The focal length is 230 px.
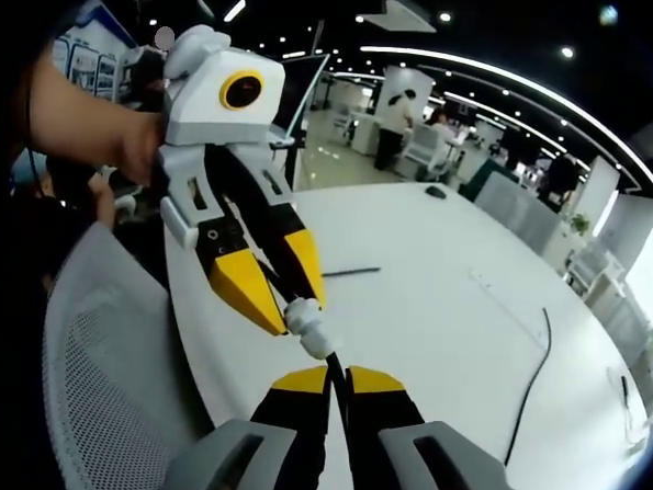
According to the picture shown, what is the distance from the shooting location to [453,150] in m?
2.704

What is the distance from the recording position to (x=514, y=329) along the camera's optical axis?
0.363 metres

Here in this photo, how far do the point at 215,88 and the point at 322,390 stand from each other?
6.07 inches

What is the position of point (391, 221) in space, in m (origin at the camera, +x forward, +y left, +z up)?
(0.610, -0.175, 0.063)

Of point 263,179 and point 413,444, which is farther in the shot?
point 263,179

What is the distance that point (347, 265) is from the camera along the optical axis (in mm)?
432

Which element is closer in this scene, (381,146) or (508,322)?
(508,322)

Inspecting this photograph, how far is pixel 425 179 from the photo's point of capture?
2815mm

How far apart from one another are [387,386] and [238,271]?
3.28 inches

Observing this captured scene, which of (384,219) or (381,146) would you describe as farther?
(381,146)

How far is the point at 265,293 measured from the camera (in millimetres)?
107

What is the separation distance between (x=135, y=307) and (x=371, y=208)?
598 mm

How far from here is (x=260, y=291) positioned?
106mm

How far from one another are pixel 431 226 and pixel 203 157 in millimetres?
659

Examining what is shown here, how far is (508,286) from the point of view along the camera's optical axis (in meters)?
0.485

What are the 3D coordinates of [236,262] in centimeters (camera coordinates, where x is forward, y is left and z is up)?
(10.4, 4.3, -0.8)

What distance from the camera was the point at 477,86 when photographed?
11.521 feet

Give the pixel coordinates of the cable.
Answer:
[336,368]
